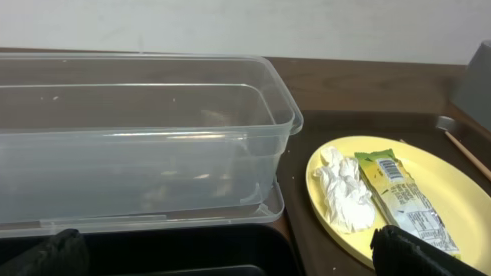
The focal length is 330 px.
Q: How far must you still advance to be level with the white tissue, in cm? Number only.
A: 15.2
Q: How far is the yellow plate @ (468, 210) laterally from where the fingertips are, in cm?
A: right: 23.9
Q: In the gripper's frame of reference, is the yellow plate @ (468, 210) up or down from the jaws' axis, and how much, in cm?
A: down: 13.9
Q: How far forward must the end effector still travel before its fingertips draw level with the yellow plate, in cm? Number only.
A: 18.1
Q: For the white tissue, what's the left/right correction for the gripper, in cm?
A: right: 10.8
